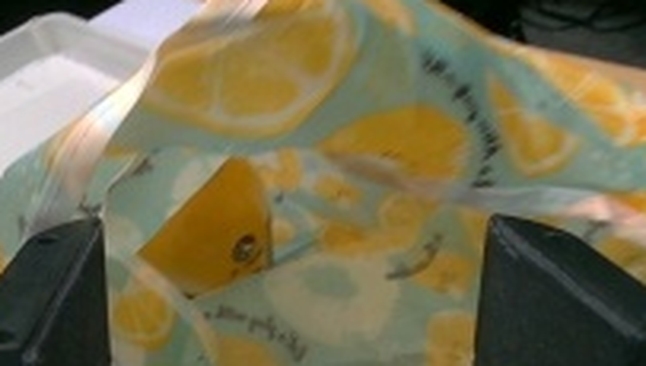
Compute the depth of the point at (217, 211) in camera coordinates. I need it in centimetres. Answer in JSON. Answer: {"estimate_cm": 23.7}
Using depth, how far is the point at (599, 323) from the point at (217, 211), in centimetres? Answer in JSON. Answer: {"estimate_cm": 17.4}
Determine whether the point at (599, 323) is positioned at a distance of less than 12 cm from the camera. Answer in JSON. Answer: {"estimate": true}
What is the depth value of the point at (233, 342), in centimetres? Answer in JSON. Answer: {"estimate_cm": 24.0}
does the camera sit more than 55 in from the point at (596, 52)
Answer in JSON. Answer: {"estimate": true}
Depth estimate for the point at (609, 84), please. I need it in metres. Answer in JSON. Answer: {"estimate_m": 0.248}
